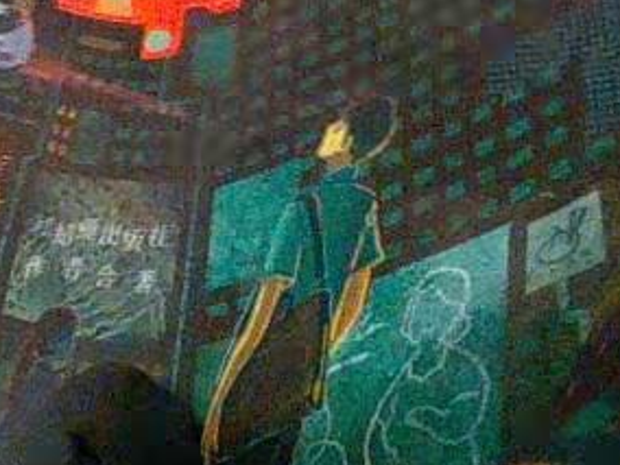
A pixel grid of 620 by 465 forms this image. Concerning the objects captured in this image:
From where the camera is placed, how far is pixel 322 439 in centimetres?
9.1

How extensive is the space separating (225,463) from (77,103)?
6.4 cm

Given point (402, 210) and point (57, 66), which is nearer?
point (402, 210)

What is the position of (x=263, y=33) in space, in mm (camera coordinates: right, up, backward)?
(-7, 27, -126)

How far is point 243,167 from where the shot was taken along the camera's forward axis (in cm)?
11.9

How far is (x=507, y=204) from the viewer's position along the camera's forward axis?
0.093 metres

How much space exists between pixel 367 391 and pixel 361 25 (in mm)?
51

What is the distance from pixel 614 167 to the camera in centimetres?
8.8

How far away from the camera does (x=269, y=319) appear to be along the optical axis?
0.105 m

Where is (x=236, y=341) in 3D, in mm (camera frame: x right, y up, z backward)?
(-9, -13, -106)

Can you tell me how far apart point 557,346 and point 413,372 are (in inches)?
0.58

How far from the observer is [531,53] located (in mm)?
100

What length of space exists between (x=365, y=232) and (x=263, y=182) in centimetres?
1.9

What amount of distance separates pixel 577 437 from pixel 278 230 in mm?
49

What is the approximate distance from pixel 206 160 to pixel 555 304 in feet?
0.182

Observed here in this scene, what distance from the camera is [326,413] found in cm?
9.2

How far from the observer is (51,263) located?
0.410ft

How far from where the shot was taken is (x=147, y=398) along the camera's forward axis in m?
0.094

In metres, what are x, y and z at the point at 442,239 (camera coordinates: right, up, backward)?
(0.014, -0.001, -0.096)
